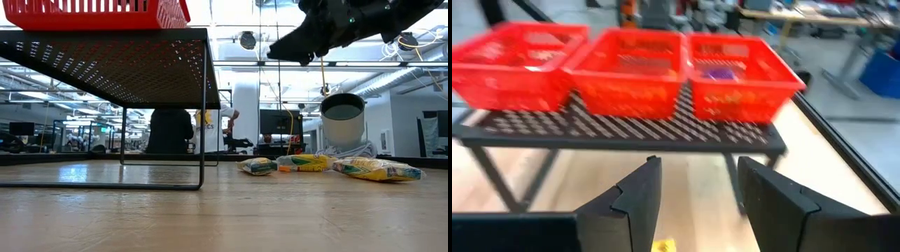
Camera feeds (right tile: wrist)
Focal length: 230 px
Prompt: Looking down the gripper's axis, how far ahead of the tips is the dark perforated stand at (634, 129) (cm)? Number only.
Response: 12.3

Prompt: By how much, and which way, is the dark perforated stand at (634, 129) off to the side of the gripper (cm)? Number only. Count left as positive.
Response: +5.5

